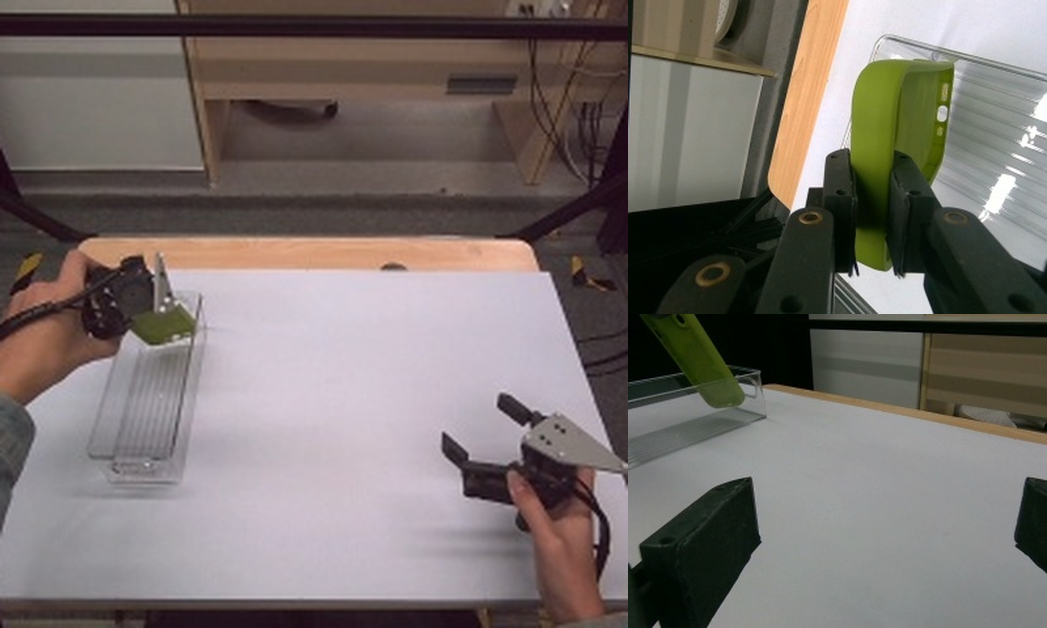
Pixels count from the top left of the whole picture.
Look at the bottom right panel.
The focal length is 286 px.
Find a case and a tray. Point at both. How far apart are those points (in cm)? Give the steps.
Case: at (701, 360), depth: about 39.8 cm
Tray: at (750, 393), depth: about 42.9 cm
Gap across the image: about 6.8 cm
Depth gap = 42.9 - 39.8 = 3.1 cm
Distance = sqrt(gap across the image^2 + depth gap^2) = sqrt(6.8^2 + 3.1^2) = 7.5 cm
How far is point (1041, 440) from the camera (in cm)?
40.6
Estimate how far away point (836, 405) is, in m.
0.503
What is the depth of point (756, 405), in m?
0.446
